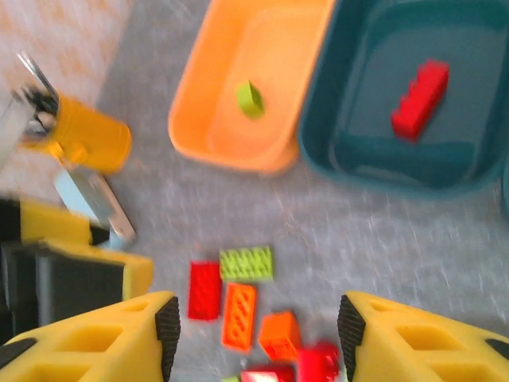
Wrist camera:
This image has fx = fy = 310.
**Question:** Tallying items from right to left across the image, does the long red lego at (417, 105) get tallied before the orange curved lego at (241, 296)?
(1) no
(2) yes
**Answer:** 2

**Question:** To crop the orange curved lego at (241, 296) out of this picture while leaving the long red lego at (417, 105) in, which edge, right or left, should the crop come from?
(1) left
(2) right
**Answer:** 1

